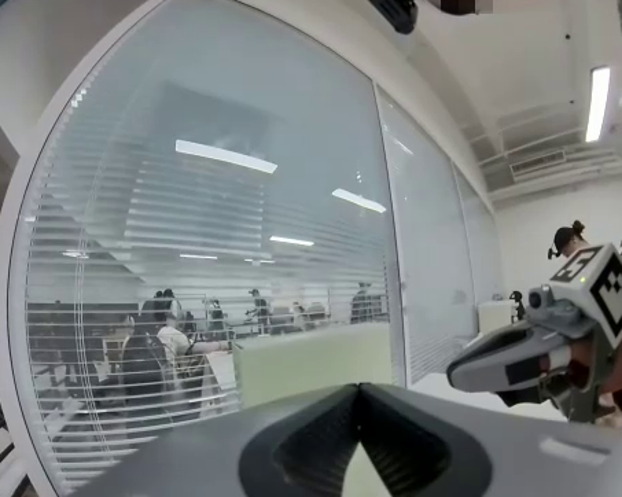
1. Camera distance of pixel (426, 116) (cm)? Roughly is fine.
Approximately 139 cm
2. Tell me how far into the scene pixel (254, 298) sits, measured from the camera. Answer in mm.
Approximately 440 mm
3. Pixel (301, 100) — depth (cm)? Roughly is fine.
Approximately 66 cm
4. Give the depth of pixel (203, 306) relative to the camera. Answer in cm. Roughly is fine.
Approximately 38 cm
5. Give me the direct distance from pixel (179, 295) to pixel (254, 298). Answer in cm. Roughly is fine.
Approximately 15 cm
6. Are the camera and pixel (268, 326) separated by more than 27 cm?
Yes
